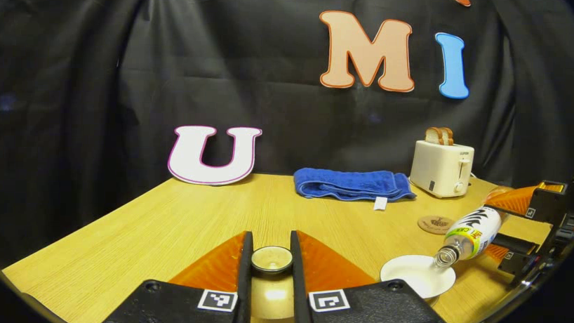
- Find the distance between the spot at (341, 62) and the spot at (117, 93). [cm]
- Roughly 80.2 centimeters.
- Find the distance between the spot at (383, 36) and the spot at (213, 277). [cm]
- Roughly 86.1 centimeters.
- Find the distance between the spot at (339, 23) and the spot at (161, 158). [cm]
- Roughly 84.0 centimeters.
